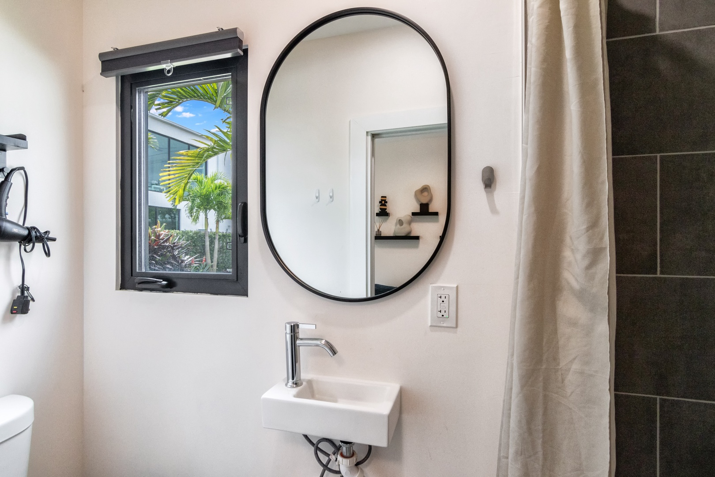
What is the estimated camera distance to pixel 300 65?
1.23m

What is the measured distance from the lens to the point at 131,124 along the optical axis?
1457mm

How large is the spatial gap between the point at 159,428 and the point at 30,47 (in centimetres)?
141

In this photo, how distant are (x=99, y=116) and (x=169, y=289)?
0.73 meters

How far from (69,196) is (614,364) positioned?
182 cm

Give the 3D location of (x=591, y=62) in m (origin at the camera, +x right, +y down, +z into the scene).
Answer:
(0.49, -0.37, 0.79)

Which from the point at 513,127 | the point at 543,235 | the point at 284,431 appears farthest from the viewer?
the point at 284,431

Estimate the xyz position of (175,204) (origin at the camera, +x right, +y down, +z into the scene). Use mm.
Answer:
(-687, -129, 1429)

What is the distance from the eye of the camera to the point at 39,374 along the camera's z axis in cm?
132

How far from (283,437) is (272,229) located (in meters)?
0.68

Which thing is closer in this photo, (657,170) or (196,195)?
(657,170)

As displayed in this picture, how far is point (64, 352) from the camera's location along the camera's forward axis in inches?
55.7

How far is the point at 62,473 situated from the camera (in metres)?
1.41

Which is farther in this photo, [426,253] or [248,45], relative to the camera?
[248,45]

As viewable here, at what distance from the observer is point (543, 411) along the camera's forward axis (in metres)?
0.81

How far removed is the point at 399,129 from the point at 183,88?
2.83 ft

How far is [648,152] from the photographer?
3.18 feet

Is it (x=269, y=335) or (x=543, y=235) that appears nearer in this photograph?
(x=543, y=235)

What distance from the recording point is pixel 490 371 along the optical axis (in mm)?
1053

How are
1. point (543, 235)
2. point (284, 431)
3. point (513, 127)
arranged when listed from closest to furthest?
1. point (543, 235)
2. point (513, 127)
3. point (284, 431)

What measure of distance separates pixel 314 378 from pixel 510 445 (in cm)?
60

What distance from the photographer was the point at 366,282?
1153 mm

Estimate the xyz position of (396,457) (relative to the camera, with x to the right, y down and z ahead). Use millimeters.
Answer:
(116, 653, 1128)
